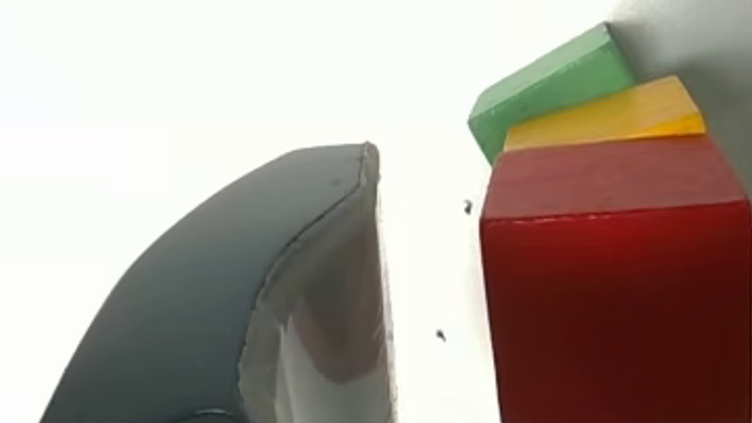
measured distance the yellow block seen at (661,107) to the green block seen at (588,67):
2.8 cm
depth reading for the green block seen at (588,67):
19.3 cm
